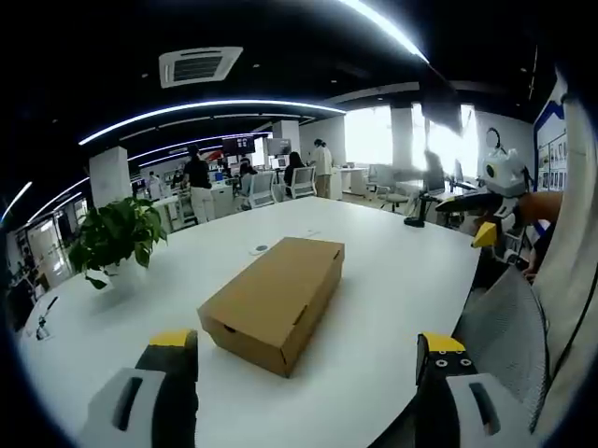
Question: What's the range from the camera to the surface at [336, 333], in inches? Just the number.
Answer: 12.6

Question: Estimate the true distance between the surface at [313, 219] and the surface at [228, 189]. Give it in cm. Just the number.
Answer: 246.1

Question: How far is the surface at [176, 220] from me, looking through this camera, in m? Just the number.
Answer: 2.815

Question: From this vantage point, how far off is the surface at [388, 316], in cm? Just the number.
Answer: 34.3

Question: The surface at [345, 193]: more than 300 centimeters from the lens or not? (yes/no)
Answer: Yes

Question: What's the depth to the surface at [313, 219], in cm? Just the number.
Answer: 90.8

